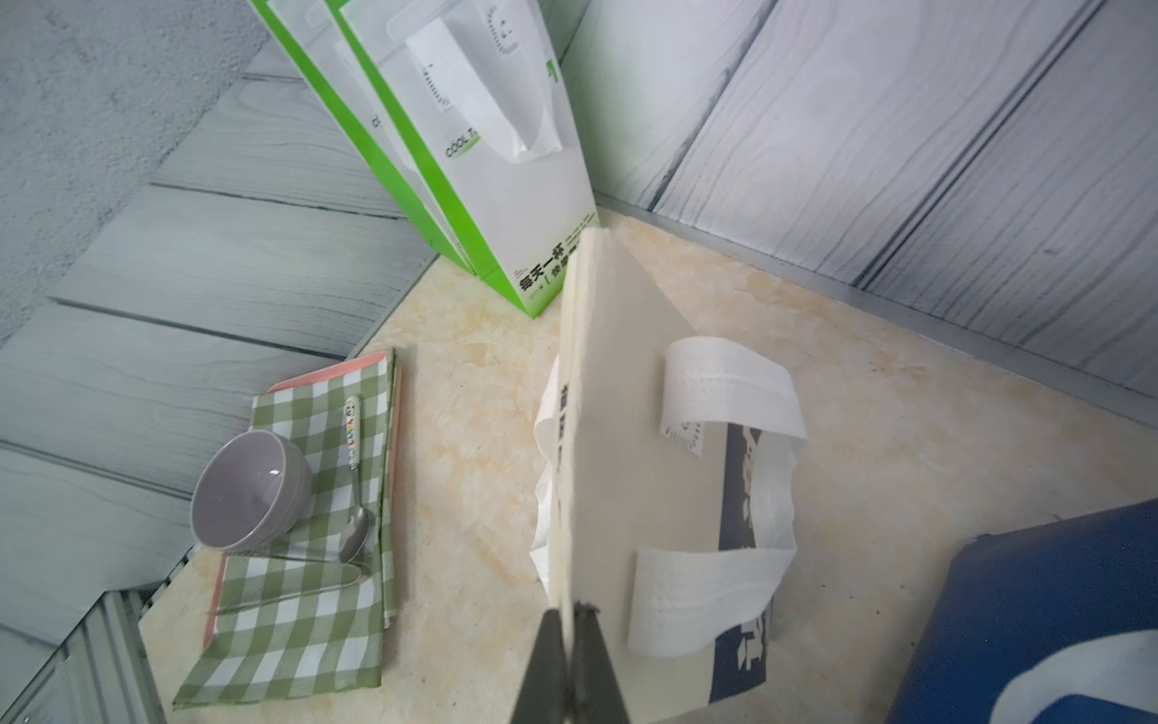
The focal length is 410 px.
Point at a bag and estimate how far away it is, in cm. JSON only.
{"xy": [460, 66], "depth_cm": 25.2}
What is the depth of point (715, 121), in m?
0.326
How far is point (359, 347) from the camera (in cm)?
53.9
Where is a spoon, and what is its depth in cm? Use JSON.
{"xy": [356, 531], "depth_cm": 39.5}
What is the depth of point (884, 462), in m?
0.297
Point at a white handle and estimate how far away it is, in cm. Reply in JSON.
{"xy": [432, 43], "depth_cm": 24.0}
